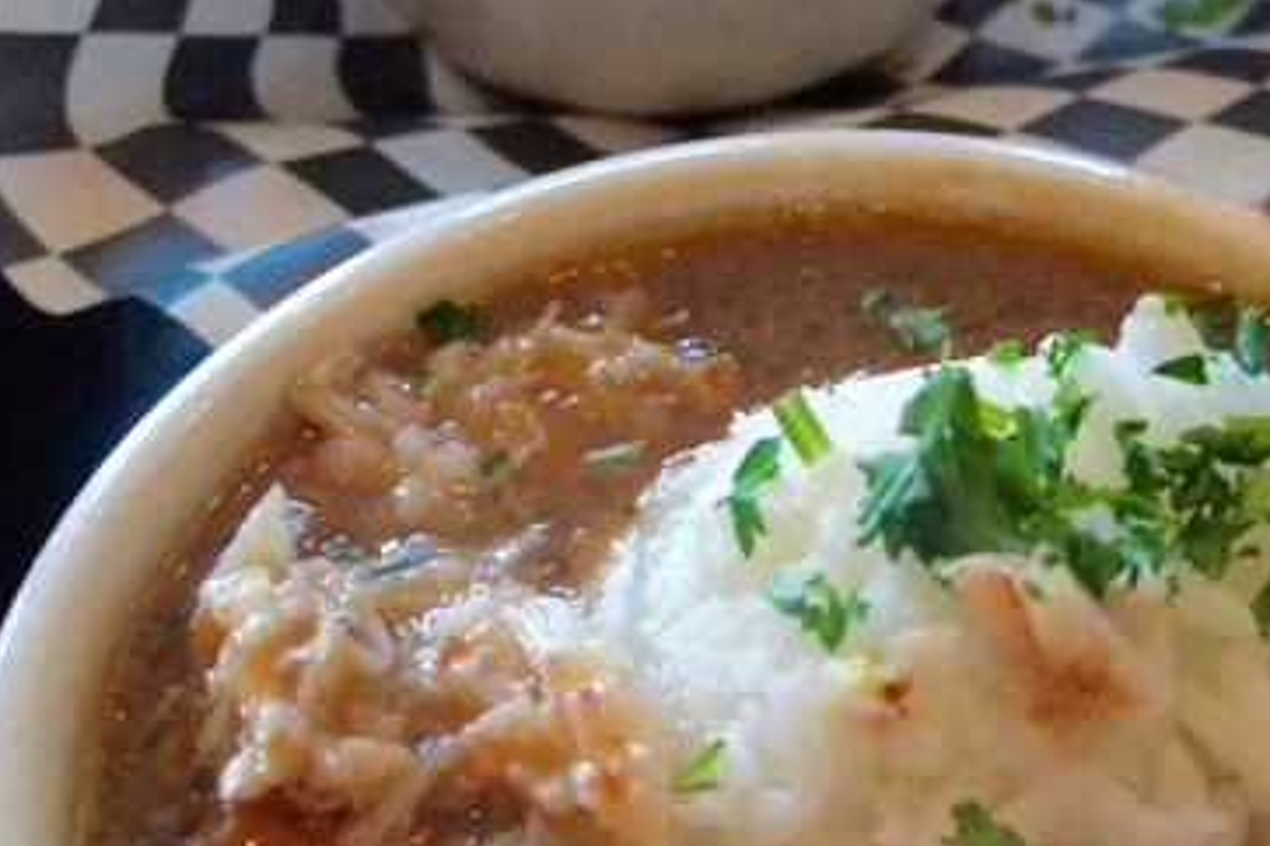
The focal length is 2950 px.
Need depth of the shredded crab meat at (414,690) from the camera. Measure in inches. Digits only.
7.2

What depth would a depth sensor at the camera report for the spot at pixel (662,197) (inches)? Digits only.
8.4

Can you tell if the white rice mound at (995,725) is closer to the camera than the spot at pixel (397,274)?
Yep

From this vantage point, how far off is the spot at pixel (484,700) (inches)? Digits only.
7.1

Tell me the distance between the camera and the green herb flake at (750,487). Measure in inches. Digits only.
7.3

does the spot at pixel (393,526) exceed 5.4 in in distance from the camera
Yep

Kindly provide the distance between the white rice mound at (995,725) and the shredded crab meat at (414,690). Measure in inches. Digits only.
1.5

